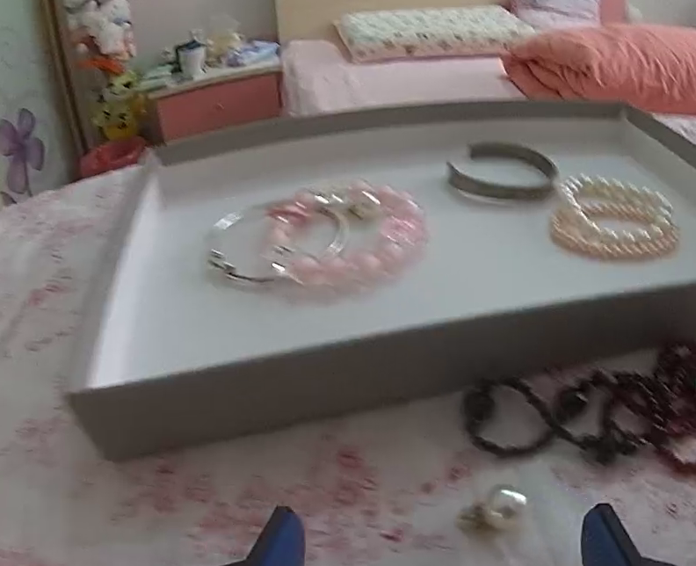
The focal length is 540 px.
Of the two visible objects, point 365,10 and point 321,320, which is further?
point 365,10

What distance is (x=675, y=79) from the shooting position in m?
1.010

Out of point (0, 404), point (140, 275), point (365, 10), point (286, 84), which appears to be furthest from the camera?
point (365, 10)

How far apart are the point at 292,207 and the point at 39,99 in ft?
6.277

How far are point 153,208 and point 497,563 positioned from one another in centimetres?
26.2

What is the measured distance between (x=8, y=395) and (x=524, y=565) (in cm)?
22.0

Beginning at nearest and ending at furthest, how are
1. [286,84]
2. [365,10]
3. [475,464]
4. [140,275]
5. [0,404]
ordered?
[475,464] < [0,404] < [140,275] < [286,84] < [365,10]

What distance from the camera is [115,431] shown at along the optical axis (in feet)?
0.529

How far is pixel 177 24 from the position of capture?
1.900m

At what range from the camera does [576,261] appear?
23.6cm

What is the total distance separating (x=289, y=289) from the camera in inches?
9.28

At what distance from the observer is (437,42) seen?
1657mm

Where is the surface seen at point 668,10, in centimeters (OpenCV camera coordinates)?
(148.6, -146.3, 211.9)

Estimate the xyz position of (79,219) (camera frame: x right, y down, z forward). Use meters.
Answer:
(-0.182, -0.049, 0.333)

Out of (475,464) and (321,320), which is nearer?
(475,464)

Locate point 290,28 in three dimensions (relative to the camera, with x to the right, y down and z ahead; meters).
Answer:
(-0.256, -0.996, 1.941)

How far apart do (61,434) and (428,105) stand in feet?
0.903

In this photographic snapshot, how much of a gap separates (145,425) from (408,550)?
3.59 inches

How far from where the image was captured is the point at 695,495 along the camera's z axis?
0.134 metres

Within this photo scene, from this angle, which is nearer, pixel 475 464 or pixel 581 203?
pixel 475 464

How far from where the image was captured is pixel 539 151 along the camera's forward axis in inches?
13.07

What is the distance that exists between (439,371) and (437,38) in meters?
1.731

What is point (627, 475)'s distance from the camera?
145 millimetres
